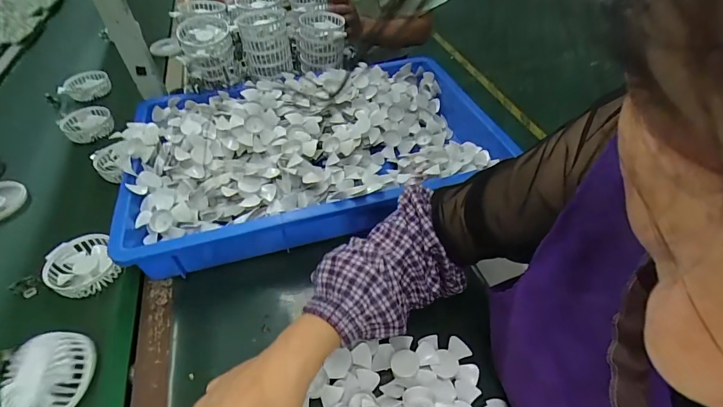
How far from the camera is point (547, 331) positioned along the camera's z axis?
29.0 centimetres

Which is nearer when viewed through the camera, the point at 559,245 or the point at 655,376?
the point at 655,376

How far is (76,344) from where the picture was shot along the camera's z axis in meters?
0.419

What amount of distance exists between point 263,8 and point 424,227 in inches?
25.70

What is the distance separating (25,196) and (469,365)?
2.538 feet

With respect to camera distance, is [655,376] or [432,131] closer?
[655,376]

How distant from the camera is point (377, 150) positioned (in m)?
0.684

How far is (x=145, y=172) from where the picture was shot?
56.1 cm

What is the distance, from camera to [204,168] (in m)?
0.580

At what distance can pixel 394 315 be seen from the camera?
1.176 feet

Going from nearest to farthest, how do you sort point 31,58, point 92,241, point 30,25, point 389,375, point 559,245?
1. point 559,245
2. point 389,375
3. point 92,241
4. point 31,58
5. point 30,25

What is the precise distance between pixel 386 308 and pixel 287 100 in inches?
18.03

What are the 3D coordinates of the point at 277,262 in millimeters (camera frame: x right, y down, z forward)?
(-118, 83, 544)

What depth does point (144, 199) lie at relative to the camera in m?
0.538

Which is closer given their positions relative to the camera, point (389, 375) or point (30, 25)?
point (389, 375)

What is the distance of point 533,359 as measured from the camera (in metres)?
0.310

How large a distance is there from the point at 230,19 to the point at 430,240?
0.687 meters

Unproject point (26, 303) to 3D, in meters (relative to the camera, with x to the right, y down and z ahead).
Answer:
(-0.443, 0.132, 0.508)

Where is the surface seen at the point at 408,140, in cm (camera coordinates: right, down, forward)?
(8.5, -11.4, 69.3)

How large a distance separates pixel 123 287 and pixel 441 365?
1.442 feet

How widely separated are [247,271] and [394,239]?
0.252 metres

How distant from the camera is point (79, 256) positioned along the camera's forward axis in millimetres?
543

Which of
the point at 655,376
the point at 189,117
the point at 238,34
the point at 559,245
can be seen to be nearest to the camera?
the point at 655,376
